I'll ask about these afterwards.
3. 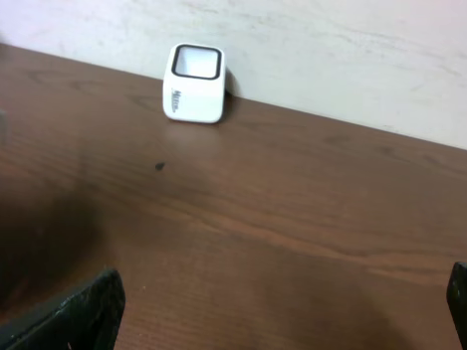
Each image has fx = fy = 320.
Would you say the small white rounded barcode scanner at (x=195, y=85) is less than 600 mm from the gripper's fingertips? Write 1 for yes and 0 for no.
1

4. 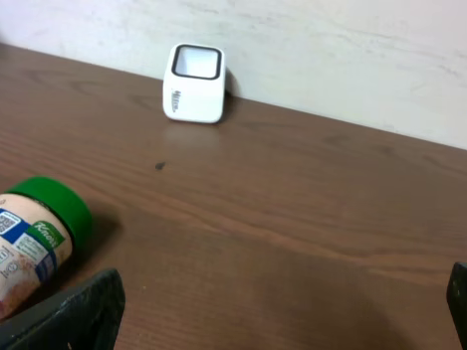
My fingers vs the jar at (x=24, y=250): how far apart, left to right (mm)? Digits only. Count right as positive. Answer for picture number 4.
-164

